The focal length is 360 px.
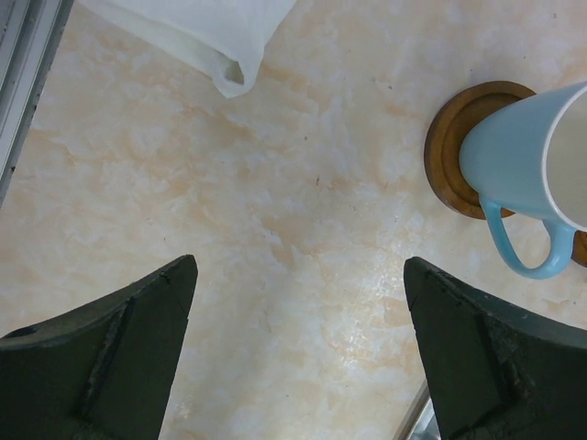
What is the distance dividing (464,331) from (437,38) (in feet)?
0.841

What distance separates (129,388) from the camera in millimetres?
93

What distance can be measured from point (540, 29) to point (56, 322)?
36.3 cm

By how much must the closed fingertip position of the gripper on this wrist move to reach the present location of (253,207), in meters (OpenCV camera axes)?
(-0.036, -0.029, 0.135)

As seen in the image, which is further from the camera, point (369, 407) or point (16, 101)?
point (369, 407)

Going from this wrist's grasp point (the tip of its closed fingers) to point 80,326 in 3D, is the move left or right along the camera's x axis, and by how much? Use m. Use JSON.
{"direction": "left", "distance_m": 0.050}

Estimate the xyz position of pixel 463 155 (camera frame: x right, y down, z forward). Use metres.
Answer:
(0.127, -0.050, 0.274)

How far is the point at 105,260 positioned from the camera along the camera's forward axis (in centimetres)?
28.0

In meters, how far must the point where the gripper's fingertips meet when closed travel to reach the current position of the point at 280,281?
0.151

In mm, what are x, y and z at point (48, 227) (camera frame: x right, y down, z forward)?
(-192, 6, 271)

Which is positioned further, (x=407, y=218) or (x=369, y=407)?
(x=369, y=407)

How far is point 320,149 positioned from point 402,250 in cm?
10.9

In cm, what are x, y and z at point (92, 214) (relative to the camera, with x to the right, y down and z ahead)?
(-15.8, -0.5, 27.3)

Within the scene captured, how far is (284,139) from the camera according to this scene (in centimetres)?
27.7

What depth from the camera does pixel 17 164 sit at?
26.3 cm

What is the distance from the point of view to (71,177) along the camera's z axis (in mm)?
267

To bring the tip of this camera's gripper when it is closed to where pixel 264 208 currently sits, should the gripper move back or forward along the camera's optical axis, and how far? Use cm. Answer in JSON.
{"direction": "forward", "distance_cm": 13.6}

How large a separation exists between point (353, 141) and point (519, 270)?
0.147 meters

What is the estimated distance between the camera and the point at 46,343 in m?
0.066

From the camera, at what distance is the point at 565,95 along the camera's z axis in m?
0.183

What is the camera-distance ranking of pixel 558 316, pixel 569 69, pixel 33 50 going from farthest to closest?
pixel 558 316 → pixel 569 69 → pixel 33 50

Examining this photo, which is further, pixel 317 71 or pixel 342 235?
pixel 342 235

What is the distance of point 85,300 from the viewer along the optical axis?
0.283 meters

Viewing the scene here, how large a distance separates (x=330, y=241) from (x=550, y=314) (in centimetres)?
21.9

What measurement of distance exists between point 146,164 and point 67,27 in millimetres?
107

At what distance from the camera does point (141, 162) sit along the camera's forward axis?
270mm

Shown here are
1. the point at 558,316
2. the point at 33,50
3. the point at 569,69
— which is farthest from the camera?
the point at 558,316
